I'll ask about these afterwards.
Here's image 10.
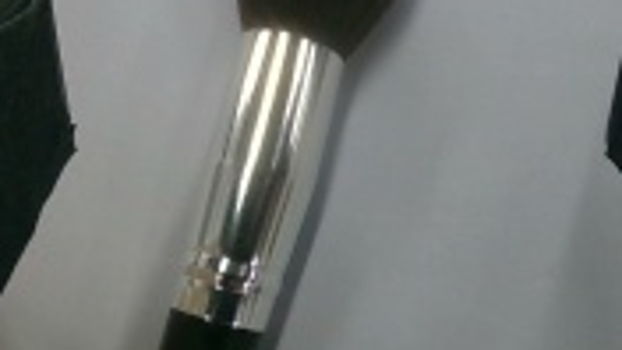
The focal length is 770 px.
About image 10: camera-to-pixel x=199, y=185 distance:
15.1 cm
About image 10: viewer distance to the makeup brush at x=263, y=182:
13.4 cm
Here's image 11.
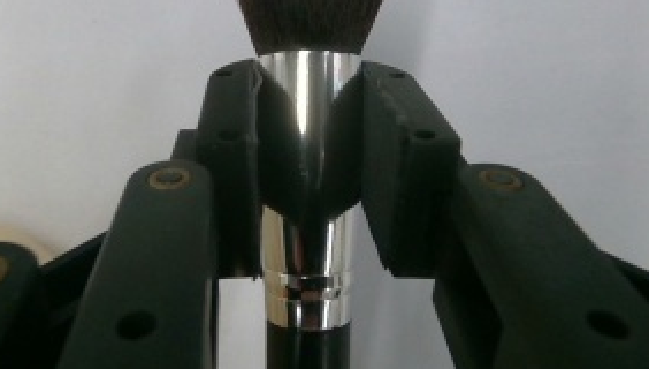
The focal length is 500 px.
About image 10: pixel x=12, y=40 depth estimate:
8.9 cm
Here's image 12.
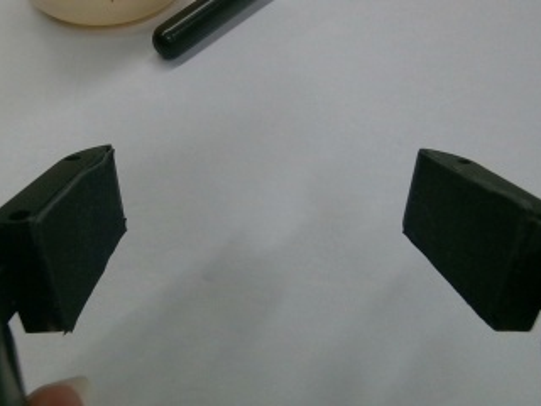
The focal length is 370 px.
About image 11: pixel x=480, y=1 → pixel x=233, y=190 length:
10.1 cm
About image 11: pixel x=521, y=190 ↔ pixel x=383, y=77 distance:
3.7 cm
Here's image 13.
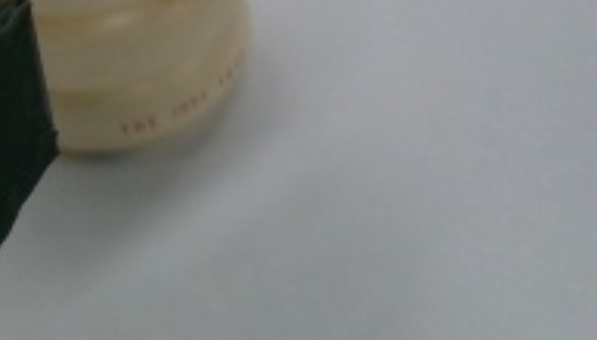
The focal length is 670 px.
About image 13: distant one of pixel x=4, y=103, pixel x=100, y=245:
Pixel x=100, y=245
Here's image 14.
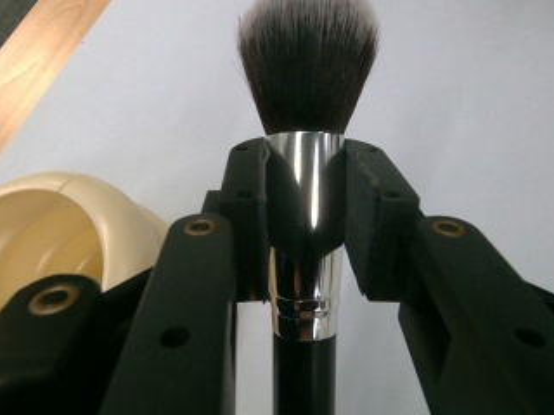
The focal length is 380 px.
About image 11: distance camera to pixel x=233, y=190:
8.3 cm
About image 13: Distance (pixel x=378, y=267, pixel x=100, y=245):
8.9 cm
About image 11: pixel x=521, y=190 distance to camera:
8.0 cm
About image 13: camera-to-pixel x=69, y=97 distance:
20.9 cm
